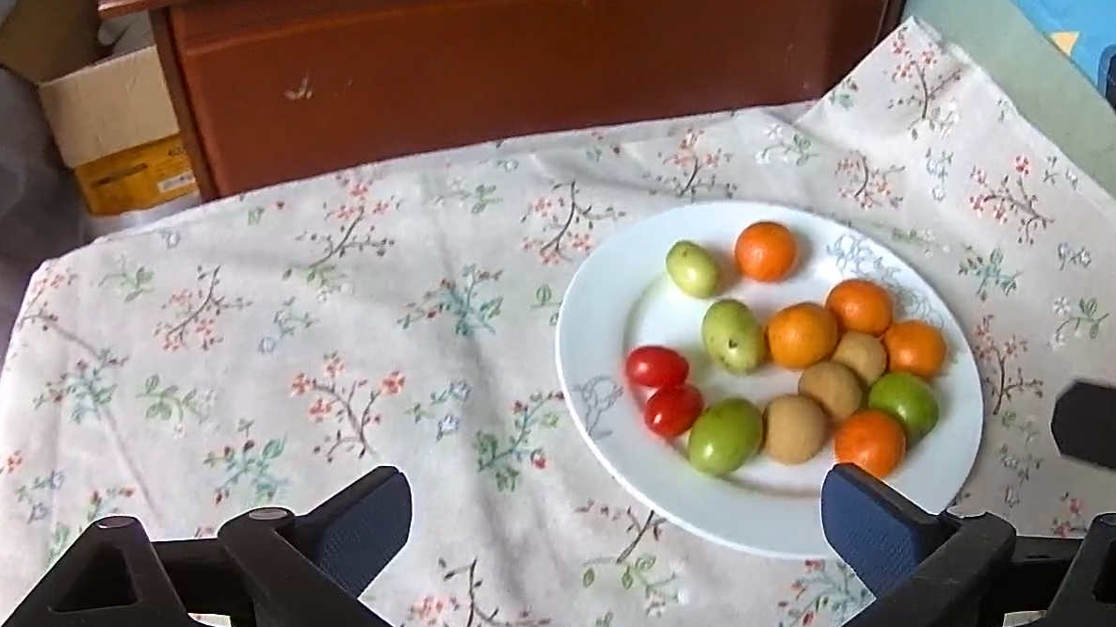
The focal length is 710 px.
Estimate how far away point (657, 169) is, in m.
0.423
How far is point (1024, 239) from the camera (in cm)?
37.1
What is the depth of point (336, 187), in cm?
37.8
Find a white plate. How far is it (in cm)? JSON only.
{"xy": [619, 306], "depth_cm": 33.3}
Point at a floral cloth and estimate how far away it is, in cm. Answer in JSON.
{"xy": [217, 361], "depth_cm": 30.1}
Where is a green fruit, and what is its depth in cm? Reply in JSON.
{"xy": [729, 429], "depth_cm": 27.0}
